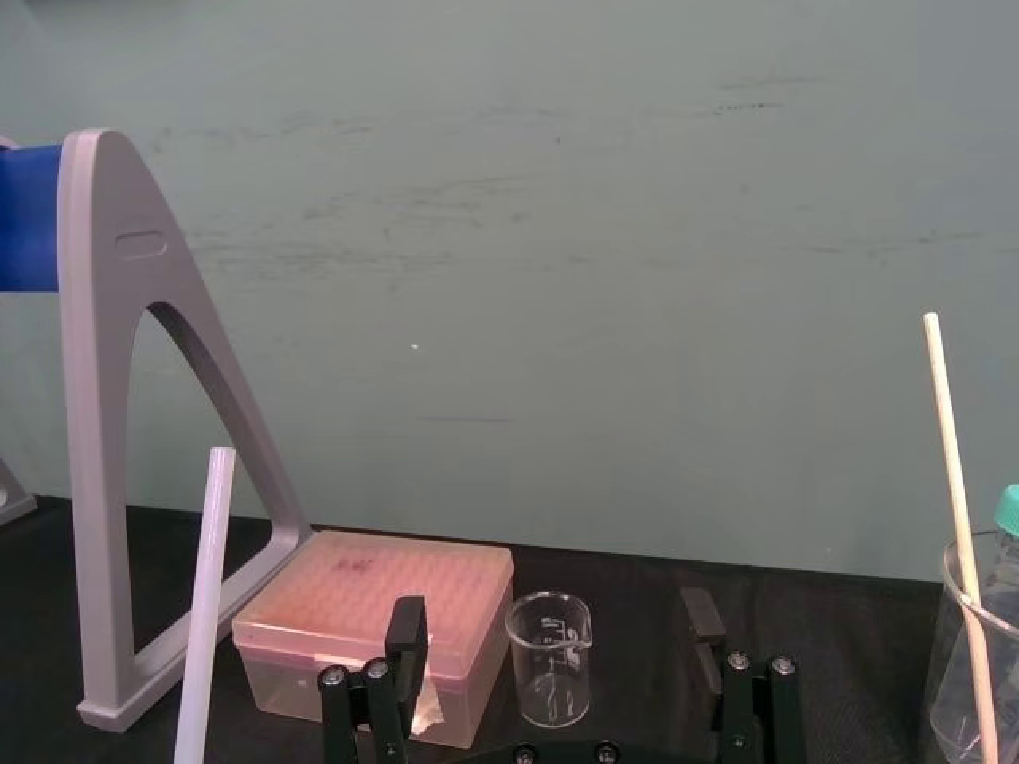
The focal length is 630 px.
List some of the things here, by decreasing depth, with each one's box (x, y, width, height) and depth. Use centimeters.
- gray plastic stand: [0, 460, 37, 65], 50.9 cm
- small glass beaker: [505, 591, 87, 136], 30.6 cm
- pink pipette tip box: [232, 532, 281, 216], 30.1 cm
- blue cylinder: [0, 145, 61, 148], 29.2 cm
- gray plastic stand: [57, 131, 253, 601], 28.8 cm

